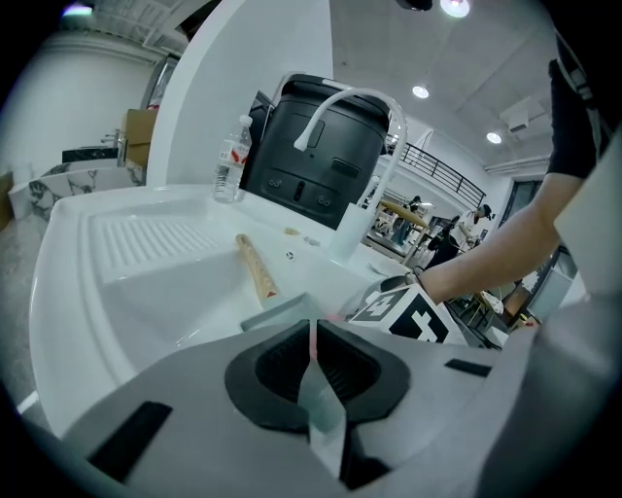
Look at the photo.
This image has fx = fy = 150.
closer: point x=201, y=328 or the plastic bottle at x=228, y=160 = point x=201, y=328
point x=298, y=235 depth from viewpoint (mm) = 338
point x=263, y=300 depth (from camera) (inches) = 10
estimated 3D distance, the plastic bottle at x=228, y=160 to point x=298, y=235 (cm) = 25
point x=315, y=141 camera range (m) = 0.52
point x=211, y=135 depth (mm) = 323
